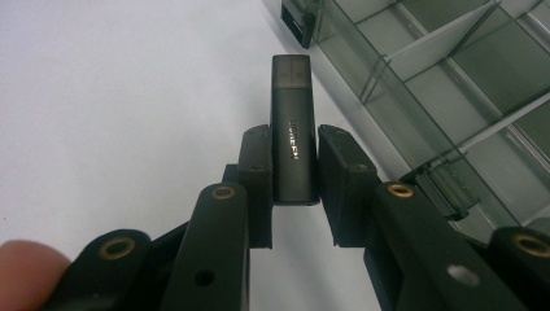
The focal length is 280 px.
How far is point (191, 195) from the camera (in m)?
0.148
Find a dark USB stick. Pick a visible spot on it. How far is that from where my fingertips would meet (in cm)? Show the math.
Where the fingertips would meet: pixel (296, 171), depth ≈ 11.2 cm
Dark USB stick: pixel (292, 118), depth ≈ 10.1 cm
Ahead = object depth - fingertip depth = 10.1 - 11.2 = -1.1 cm
Right of the fingertips ≈ -0.2 cm
Down from the fingertips ≈ -2.0 cm
Distance = √(ahead² + right² + down²) = √((-1.1)² + (-0.2)² + (-2.0)²) = 2.3 cm
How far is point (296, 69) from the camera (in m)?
0.113
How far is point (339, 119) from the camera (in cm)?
15.8
